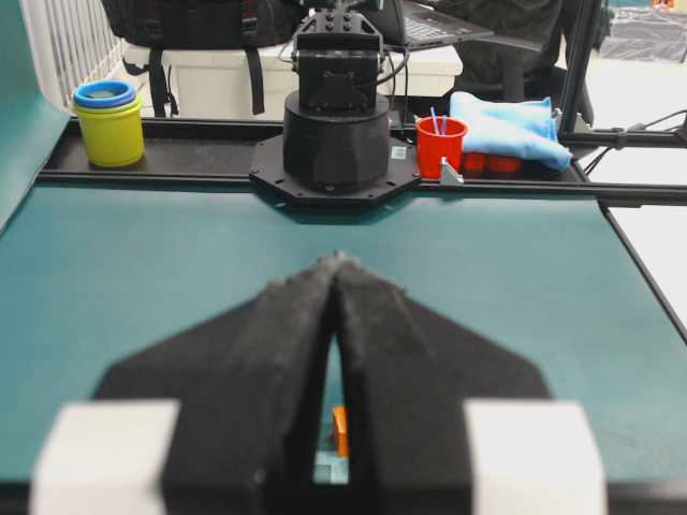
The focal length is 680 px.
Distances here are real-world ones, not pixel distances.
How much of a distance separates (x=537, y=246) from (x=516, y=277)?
0.07 m

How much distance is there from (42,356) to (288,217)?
0.32 m

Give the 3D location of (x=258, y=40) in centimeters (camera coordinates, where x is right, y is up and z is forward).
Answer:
(-14.3, 41.7, 133.4)

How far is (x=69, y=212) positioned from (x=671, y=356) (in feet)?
2.07

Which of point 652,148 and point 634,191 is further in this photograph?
point 652,148

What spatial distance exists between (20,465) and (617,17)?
339.6 cm

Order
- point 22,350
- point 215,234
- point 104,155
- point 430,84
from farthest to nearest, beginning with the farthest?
1. point 430,84
2. point 104,155
3. point 215,234
4. point 22,350

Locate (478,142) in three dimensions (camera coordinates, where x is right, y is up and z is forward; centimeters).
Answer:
(18.8, 14.2, 87.4)

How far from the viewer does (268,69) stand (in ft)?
4.57

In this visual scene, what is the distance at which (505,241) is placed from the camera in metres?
0.73

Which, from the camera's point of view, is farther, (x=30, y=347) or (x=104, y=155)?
(x=104, y=155)

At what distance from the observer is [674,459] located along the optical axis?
0.46 m

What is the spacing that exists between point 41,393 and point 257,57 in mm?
968

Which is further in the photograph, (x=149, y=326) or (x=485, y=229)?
(x=485, y=229)

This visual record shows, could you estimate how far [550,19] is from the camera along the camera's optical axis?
1634 mm

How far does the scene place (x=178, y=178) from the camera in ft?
2.77

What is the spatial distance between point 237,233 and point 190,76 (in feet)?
2.58

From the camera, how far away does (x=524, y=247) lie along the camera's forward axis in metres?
0.72

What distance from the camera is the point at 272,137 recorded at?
3.231ft

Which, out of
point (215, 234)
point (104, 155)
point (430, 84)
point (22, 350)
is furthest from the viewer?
point (430, 84)

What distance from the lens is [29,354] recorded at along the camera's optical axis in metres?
0.55

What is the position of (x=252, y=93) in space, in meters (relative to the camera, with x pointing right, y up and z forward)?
(-0.158, 0.321, 1.374)

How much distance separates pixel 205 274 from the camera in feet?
2.18
